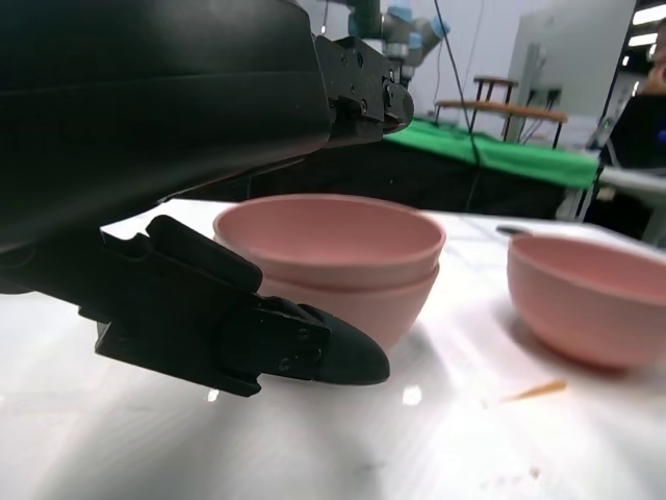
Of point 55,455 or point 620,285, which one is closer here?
point 55,455

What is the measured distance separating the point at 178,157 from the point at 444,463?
160mm

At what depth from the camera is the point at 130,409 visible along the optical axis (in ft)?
0.567

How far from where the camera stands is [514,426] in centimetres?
19.5

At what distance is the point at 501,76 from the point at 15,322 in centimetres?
252.0

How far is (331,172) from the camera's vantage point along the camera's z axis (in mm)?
921

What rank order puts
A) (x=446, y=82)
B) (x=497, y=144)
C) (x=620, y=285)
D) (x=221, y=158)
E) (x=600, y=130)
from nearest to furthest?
1. (x=221, y=158)
2. (x=620, y=285)
3. (x=497, y=144)
4. (x=600, y=130)
5. (x=446, y=82)

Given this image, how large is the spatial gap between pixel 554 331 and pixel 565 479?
101 millimetres

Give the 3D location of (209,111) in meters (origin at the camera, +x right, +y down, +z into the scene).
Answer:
(-0.022, -0.023, 0.070)

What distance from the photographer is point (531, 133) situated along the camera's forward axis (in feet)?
4.785

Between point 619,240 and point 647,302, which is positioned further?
point 619,240

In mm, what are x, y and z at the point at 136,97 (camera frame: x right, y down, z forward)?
(-30, -23, 61)

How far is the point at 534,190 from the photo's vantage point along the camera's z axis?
3.384ft

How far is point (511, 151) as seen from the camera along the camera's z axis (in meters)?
1.009

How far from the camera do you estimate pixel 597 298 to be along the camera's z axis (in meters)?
0.216

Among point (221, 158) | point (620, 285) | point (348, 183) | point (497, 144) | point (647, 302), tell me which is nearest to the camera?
point (221, 158)

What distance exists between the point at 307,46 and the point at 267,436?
0.484 feet

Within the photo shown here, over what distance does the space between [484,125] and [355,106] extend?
1.592 meters

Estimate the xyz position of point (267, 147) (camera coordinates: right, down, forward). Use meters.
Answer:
(-0.014, -0.020, 0.082)

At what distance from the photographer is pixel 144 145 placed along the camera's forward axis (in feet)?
0.205

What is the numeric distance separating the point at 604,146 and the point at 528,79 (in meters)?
0.407

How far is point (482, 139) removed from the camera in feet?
3.820

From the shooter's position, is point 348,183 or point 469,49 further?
point 469,49
